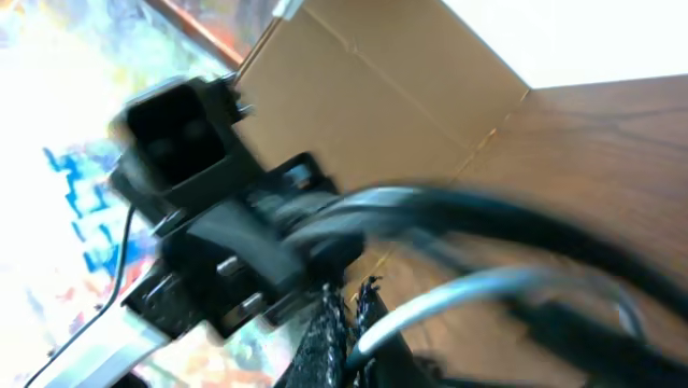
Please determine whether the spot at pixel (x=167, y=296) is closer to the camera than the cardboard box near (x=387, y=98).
yes
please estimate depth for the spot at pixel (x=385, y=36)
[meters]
0.838 meters
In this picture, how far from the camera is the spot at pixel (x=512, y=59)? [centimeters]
84.1 centimeters
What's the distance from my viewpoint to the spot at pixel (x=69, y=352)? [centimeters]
30.5 centimeters
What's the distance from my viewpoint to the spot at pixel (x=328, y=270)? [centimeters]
11.8 centimeters
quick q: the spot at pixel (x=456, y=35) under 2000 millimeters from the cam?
yes
